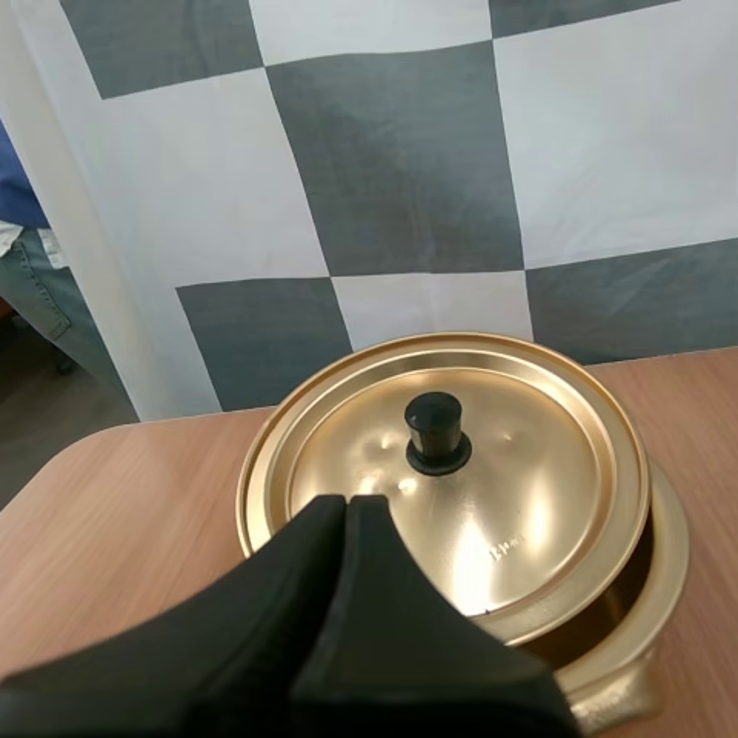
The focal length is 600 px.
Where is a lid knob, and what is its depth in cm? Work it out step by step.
Pixel: (440, 449)
Opposite edges: (425, 394), (444, 473)
Span in the image = sqrt((444 - 425)**2 + (473 - 394)**2) = 81 px
Real span ~ 3.3 cm
Distance = focal length * real span / span in the image = 600 * 3.3 / 81 = 24.4 cm
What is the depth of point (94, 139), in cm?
47.2
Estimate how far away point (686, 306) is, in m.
0.435
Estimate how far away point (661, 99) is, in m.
0.397
